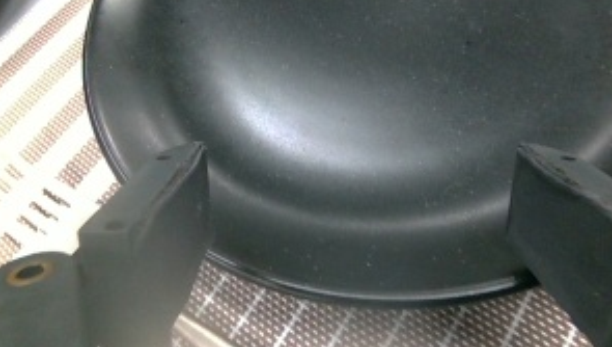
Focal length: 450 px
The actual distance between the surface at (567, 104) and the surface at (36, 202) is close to 18cm.
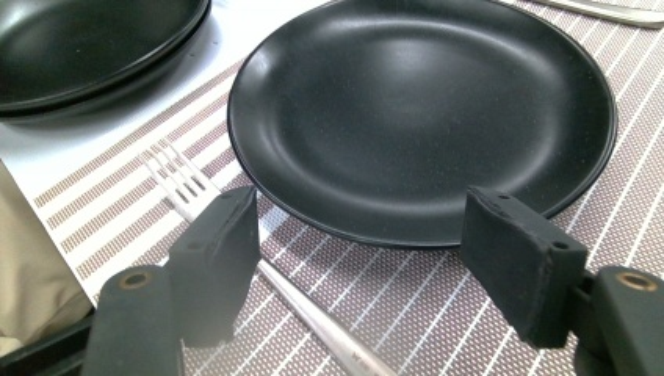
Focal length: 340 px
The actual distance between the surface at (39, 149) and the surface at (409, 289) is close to 26cm.
